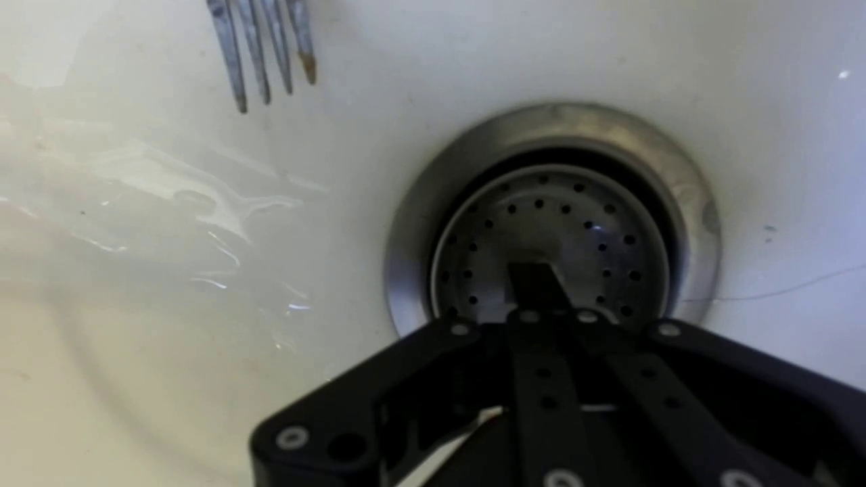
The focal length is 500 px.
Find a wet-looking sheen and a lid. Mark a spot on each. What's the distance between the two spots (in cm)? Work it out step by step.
Wet-looking sheen: pixel (193, 196), depth ≈ 15.4 cm
Lid: pixel (568, 243), depth ≈ 16.5 cm
Difference in the image plane ≈ 12.0 cm
Depth difference = 16.5 − 15.4 = 1.1 cm
Straight-line distance = √(difference in the image plane² + depth difference²) = √(12.0² + 1.1²) = 12.1 cm
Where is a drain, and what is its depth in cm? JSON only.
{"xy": [561, 122], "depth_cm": 15.0}
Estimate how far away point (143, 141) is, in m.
0.148
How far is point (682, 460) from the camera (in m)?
0.074
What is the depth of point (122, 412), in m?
0.175
